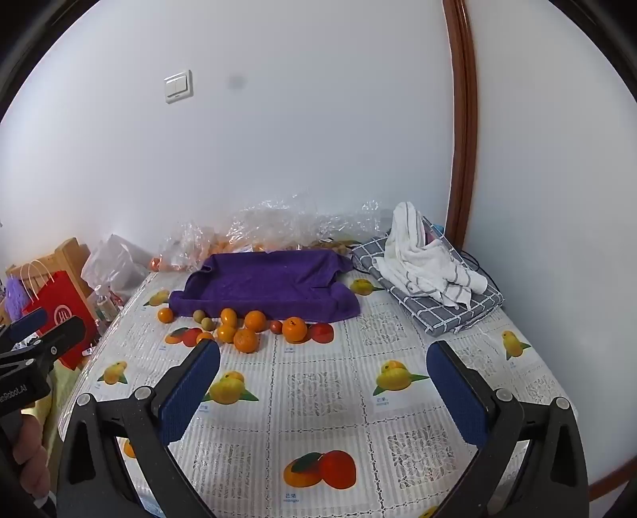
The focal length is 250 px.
Which one is less deep in the scene, the spot at (348, 271) or the folded grey checked cloth at (450, 303)? Answer in a sentence.
The folded grey checked cloth at (450, 303) is closest.
What's nearer the camera in this picture, the white striped towel at (422, 259) or the spot at (120, 277)? Answer in a sentence.
The white striped towel at (422, 259) is nearer the lens.
Please give distance of the white striped towel at (422, 259) from the spot at (485, 358). (Unit: inches) Answer in a sentence.
The distance is about 8.9 inches.
Can you estimate how far the folded grey checked cloth at (450, 303) is from the spot at (348, 271)? (Unit: inches) Tell me briefly.
Around 10.1 inches.
Tell me the distance between the camera and the spot at (485, 358). (Unit: inches) Tell me briefly.
12.9 inches or so.
Where along the depth axis is the spot at (397, 309), counting from the camera? (Unit: inches) Tell me briefly.
Roughly 18.0 inches.
Please tell me the depth of the spot at (417, 332) as seen from the camera. (Unit: inches) Answer in a sentence.
I'd say 15.8 inches.
Depth of the spot at (332, 221) from the viewer? (Unit: inches) Tell me briefly.
Roughly 23.5 inches.
